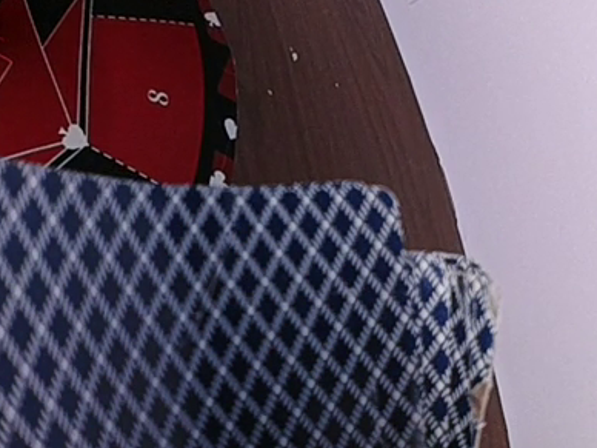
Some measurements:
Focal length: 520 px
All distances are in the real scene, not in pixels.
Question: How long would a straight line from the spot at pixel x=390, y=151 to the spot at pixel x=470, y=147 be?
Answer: 0.100 meters

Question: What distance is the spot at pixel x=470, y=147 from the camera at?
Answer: 0.505 meters

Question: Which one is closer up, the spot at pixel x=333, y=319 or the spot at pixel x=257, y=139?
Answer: The spot at pixel x=333, y=319

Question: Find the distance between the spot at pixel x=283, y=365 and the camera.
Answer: 0.059 meters

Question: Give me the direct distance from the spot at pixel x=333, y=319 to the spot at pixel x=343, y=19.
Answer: 0.473 meters

